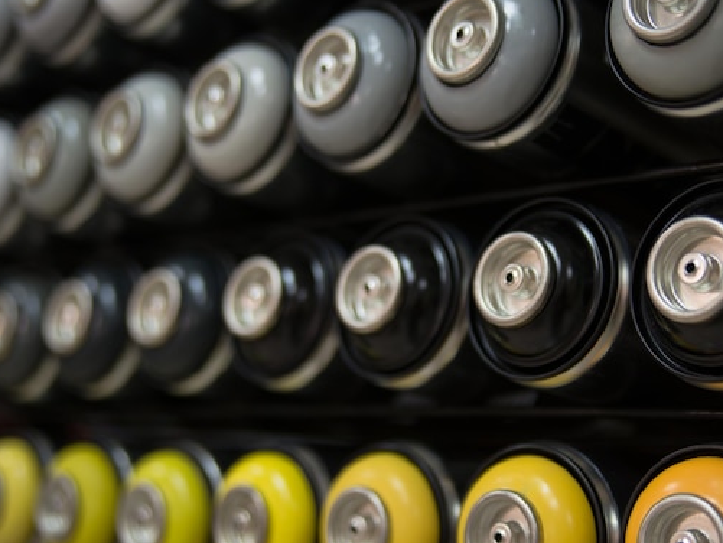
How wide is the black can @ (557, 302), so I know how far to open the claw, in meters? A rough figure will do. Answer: 0.07 m
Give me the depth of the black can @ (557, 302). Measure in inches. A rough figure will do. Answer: 19 in
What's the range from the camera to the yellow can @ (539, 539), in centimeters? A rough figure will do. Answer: 48 cm
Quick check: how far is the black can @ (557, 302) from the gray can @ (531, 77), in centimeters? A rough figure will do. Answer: 8 cm
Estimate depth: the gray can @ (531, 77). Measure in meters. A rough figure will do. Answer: 0.49 m
